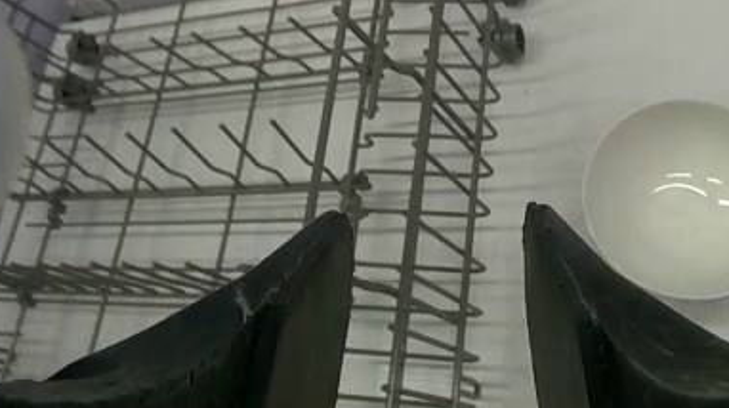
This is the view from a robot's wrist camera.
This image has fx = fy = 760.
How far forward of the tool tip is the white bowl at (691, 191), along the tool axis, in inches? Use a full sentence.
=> The white bowl at (691, 191) lies ahead of the gripper tips, along the gripper axis, by 7.2 in.
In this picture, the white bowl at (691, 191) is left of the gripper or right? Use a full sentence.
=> For alignment with the white bowl at (691, 191), the direction of travel is right.
